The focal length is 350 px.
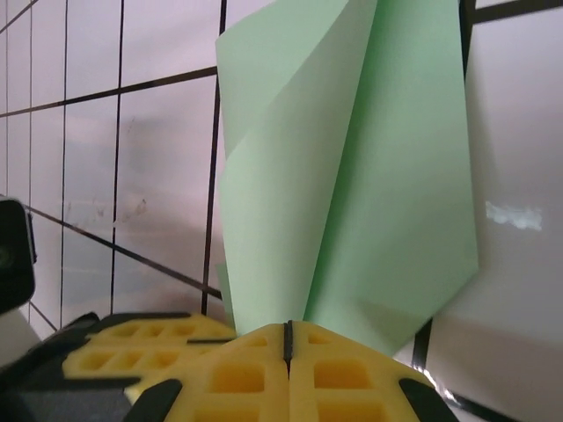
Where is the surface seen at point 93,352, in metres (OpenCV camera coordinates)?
(-0.066, 0.048, 0.121)

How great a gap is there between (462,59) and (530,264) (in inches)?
2.13

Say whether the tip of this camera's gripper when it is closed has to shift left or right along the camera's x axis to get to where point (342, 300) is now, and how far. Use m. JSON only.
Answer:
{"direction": "right", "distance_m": 0.018}

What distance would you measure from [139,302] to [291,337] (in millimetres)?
158

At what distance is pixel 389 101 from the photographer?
10.1 centimetres

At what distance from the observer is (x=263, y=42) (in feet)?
0.45

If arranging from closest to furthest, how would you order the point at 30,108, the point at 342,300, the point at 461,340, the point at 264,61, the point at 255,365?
the point at 255,365
the point at 461,340
the point at 342,300
the point at 264,61
the point at 30,108

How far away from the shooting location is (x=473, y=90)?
0.289ft

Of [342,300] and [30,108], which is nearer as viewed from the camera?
[342,300]

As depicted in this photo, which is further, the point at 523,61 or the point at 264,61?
the point at 264,61

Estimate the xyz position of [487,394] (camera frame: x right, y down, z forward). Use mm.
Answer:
(53, 46, 88)

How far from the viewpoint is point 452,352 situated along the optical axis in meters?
0.09

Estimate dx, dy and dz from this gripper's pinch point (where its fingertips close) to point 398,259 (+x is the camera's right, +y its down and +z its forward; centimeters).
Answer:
(3.2, -2.1, 0.7)

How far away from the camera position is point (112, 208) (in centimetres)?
23.0

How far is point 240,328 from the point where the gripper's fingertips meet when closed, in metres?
0.04

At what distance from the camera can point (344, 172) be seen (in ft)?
0.36

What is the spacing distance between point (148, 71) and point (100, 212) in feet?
0.35

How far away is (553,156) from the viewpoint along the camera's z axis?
7.8 centimetres

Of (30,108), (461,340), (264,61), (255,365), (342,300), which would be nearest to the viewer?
(255,365)

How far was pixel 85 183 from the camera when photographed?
0.26 m

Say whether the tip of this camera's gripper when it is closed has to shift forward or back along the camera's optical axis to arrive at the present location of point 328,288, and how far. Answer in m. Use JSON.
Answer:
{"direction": "forward", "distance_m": 0.023}

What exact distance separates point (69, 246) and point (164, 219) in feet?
0.50

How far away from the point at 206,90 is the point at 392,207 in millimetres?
105

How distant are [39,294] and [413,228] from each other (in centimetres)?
38.4

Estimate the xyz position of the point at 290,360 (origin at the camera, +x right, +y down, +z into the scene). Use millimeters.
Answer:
(2, 29, 70)

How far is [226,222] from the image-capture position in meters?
0.13

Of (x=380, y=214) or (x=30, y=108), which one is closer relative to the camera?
(x=380, y=214)
